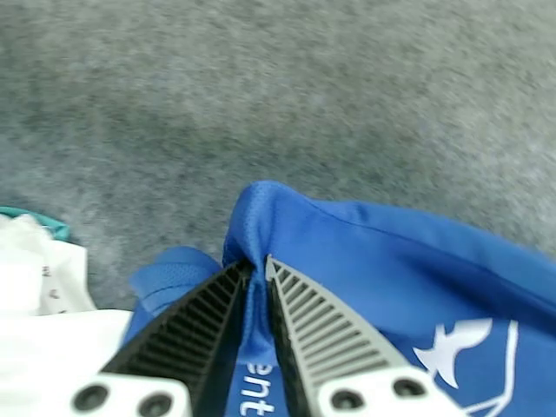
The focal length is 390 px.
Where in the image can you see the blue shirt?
(417,261)

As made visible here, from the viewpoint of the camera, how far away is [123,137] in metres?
0.234

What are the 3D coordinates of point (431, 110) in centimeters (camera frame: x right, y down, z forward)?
(10.3, -6.6, 26.5)

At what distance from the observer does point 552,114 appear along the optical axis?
0.279 metres

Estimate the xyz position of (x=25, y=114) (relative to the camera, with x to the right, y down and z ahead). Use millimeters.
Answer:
(-146, -54, 227)

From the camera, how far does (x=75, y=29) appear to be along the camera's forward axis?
0.237 meters

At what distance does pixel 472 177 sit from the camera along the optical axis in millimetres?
265

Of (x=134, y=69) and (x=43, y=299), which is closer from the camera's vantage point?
(x=43, y=299)

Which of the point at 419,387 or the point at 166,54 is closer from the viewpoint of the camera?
the point at 419,387

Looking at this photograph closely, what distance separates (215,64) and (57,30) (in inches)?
3.74

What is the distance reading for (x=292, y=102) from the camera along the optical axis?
25.2cm

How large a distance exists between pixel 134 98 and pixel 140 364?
7.62 inches

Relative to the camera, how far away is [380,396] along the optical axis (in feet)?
0.234

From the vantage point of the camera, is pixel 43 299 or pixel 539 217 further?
pixel 539 217

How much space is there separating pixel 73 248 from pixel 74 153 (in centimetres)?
5.7

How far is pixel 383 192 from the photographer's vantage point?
0.836 feet

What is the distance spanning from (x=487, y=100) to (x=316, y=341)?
25.1cm

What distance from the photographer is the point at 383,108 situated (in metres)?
0.261
